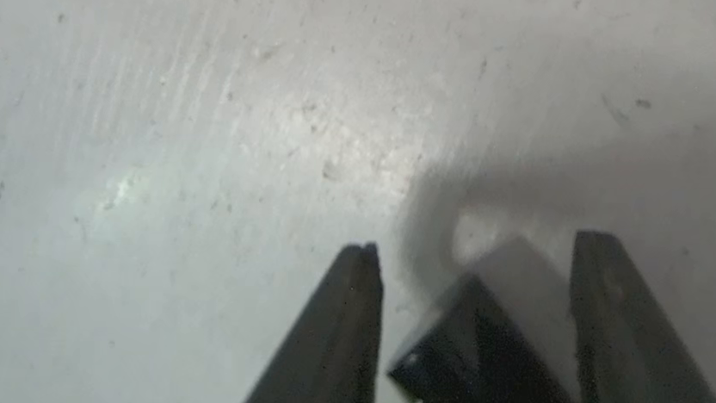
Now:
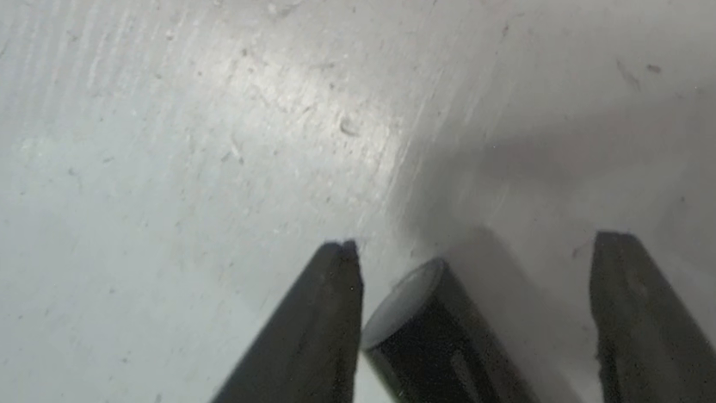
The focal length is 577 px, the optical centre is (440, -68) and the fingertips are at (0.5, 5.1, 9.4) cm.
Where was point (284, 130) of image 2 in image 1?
[269, 176]
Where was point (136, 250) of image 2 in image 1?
[134, 300]
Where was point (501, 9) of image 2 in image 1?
[478, 43]
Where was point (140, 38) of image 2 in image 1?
[137, 84]
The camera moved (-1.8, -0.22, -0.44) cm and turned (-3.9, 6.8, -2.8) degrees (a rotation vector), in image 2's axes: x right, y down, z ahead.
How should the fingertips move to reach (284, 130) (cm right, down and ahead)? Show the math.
Match in image 1: (269, 176)
Lens distortion: small
Without the rotation = (269, 176) rotated by (3.9, -6.8, 2.8) degrees = (186, 130)
Shift in x = 186 - 284 = -98 px
Pixels from centre = 186 - 440 = -254 px
Depth = (focal length * move right - pixels from centre * move ahead) / shift = (577 * (-1.8) - (-254) * (-0.44)) / (-98) = (-1038.6 - 111.76) / (-98) = -1150.36 / (-98) = 11.7 cm
Right of the camera ≈ -3.2 cm
Down from the camera ≈ 3.8 cm
From the fingertips = (right, down, depth) - fingertips = (-3.2, 3.8, 11.7) - (0.5, 5.1, 9.4) = (-3.7, -1.3, 2.3) cm
Between the fingers? no
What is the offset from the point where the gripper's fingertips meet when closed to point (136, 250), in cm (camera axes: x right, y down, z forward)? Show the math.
Match in image 1: (134, 300)
Lens distortion: small
Without the rotation = (134, 300) rotated by (3.9, -6.8, 2.8) degrees = (37, 254)
Shift in x = 37 - 136 = -99 px
Pixels from centre = 37 - 440 = -403 px
Depth = (focal length * move right - pixels from centre * move ahead) / shift = (577 * (-1.8) - (-403) * (-0.44)) / (-99) = (-1038.6 - 177.32) / (-99) = -1215.92 / (-99) = 12.3 cm
Right of the camera ≈ -6.6 cm
Down from the camera ≈ 6.4 cm
From the fingertips = (right, down, depth) - fingertips = (-6.6, 6.4, 12.3) - (0.5, 5.1, 9.4) = (-7.1, 1.3, 2.9) cm
Between the fingers? no
